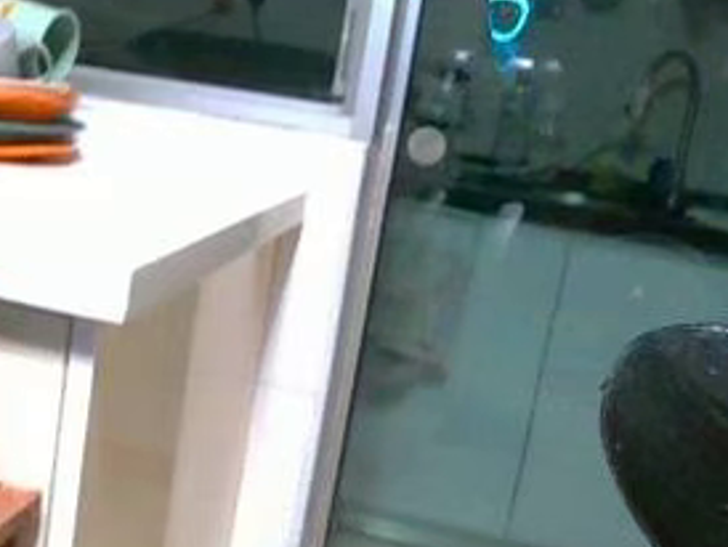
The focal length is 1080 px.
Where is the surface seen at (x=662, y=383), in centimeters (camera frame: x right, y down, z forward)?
(2.5, 0.9, 9.6)

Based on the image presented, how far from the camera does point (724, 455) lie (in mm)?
87

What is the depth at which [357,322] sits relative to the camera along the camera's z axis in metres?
1.163

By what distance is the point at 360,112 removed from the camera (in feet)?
3.530

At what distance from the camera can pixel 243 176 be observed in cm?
105.5

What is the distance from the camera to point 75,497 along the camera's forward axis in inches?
26.47

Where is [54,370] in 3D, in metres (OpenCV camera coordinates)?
(-0.196, 0.062, 0.661)

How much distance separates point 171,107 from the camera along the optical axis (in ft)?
3.588

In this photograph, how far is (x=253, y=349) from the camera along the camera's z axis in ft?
3.454

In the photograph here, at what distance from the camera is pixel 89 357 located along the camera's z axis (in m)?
0.658

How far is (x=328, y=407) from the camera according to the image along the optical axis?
3.756ft
